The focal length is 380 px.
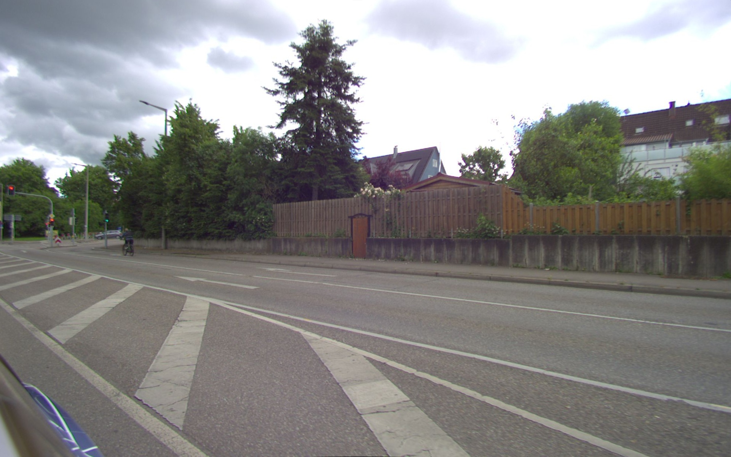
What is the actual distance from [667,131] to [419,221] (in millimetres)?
36079

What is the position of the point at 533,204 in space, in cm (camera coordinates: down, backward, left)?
(-75, -1274, -582)

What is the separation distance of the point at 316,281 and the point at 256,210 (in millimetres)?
11900

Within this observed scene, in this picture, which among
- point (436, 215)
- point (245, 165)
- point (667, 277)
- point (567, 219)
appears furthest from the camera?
point (245, 165)

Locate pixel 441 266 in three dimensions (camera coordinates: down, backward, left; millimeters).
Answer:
(1381, -13800, -2952)

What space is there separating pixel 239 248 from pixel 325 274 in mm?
12223

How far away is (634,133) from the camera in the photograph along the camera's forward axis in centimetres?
3895

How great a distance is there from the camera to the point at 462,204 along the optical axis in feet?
46.4

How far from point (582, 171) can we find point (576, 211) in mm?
7317

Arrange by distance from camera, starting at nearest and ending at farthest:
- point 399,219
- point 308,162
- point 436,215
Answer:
point 436,215
point 399,219
point 308,162

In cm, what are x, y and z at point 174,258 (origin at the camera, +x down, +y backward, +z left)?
(186, -2339, 1144)

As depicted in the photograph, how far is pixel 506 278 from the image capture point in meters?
10.1

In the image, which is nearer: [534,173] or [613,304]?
[613,304]

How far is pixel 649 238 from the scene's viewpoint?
34.1 ft

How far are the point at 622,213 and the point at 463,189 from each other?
224 inches

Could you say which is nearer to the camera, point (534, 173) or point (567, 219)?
point (567, 219)

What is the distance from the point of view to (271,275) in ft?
43.9

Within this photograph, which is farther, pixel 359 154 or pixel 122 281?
pixel 359 154

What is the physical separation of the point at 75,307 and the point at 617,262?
13678 mm

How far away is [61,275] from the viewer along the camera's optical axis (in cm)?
1447

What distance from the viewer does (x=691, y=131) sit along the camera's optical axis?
116 feet

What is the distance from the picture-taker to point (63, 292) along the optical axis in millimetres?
10166

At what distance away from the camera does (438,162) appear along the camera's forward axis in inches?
2179
